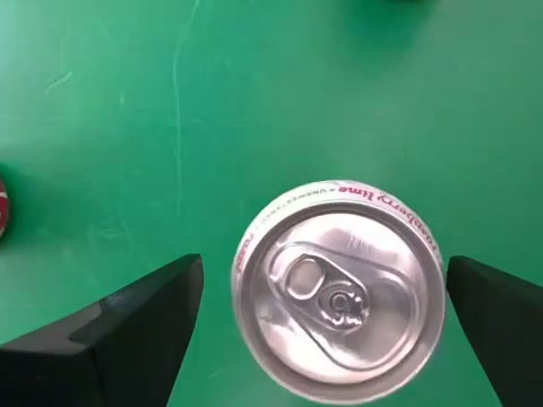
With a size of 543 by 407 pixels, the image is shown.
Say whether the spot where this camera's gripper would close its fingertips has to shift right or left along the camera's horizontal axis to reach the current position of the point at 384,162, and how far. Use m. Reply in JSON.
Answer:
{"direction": "right", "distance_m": 0.049}

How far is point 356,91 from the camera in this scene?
0.212 metres

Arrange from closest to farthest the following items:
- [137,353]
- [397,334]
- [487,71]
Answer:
1. [137,353]
2. [397,334]
3. [487,71]

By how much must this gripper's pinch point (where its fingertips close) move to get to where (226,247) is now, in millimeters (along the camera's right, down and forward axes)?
(-43, 6, 113)

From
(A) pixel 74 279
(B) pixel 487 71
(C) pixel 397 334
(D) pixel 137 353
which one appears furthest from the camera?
(A) pixel 74 279

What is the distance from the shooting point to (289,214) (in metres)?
0.094

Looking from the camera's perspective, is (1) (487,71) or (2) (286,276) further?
(1) (487,71)

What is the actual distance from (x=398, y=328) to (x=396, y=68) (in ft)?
0.546

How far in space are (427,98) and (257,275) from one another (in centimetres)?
16.6

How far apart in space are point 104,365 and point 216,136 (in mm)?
173

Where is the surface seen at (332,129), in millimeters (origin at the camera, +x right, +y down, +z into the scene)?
(36, -43, 214)

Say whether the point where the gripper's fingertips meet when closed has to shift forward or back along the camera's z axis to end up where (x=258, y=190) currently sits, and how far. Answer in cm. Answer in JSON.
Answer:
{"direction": "forward", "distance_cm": 11.1}

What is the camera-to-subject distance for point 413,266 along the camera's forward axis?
9.2 centimetres

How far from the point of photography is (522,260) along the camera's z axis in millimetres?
204

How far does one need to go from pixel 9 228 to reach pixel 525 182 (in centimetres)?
31.3

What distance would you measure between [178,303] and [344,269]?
0.138ft

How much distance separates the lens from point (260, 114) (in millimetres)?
218

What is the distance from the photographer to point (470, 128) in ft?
0.675

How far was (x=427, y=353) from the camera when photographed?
92 mm

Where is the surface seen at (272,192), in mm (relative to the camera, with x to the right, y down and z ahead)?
(1, -6, 219)

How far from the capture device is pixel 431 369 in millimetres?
211

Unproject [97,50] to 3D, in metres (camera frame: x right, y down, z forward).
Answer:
(-0.105, -0.093, 0.228)

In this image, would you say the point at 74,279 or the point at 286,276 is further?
the point at 74,279

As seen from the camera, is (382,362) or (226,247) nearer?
(382,362)

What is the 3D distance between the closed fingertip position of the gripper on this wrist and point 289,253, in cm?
2.0

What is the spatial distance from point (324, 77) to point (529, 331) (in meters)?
0.176

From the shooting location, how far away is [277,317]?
0.096m
